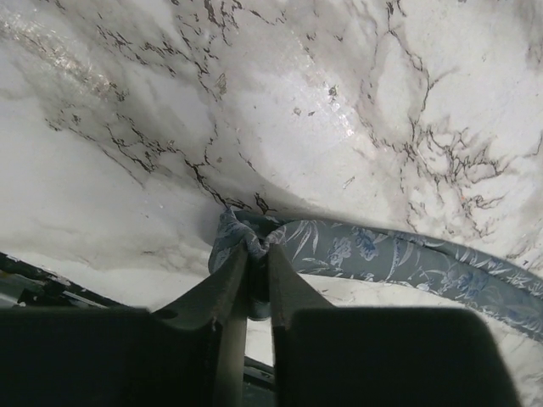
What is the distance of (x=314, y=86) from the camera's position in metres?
0.16

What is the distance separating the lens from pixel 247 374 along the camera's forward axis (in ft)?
0.35

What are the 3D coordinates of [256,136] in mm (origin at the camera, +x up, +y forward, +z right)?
(35, 165, -9)

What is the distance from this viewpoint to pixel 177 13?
13.0 centimetres

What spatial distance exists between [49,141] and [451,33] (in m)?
0.20

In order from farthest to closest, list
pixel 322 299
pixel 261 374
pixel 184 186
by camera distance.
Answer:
pixel 184 186 > pixel 322 299 > pixel 261 374

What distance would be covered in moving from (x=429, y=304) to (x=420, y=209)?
10.7 centimetres

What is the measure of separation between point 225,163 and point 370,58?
0.287 ft

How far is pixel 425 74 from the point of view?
17.2 cm

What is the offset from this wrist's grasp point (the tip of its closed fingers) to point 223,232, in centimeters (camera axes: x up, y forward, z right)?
(0.6, 2.7, -2.0)

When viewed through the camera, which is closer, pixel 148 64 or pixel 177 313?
pixel 177 313

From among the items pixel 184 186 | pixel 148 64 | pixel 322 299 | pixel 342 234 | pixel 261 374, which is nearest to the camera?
pixel 261 374

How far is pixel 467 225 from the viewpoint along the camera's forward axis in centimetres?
24.4

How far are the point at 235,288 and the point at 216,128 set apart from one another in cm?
9.0

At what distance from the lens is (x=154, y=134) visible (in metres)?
0.15

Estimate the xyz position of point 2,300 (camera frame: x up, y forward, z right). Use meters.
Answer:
(-0.049, 0.173, -0.143)

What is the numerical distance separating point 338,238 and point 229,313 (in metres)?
0.14

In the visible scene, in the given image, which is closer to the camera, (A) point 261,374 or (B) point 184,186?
(A) point 261,374

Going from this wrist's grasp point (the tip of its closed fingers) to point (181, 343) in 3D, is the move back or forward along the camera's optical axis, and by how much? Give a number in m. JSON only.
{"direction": "back", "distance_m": 0.104}

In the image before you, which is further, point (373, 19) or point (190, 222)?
point (190, 222)

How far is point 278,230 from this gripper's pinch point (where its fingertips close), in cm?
4.0

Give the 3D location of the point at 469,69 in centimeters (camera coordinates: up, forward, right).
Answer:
(7.5, 17.8, 10.5)

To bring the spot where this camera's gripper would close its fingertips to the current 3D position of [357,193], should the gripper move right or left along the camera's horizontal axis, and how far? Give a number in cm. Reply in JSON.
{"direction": "right", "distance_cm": 5.7}

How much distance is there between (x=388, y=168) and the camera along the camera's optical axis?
197 millimetres

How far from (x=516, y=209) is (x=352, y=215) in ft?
0.47

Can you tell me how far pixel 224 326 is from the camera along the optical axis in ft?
0.20

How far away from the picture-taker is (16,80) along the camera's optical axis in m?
0.13
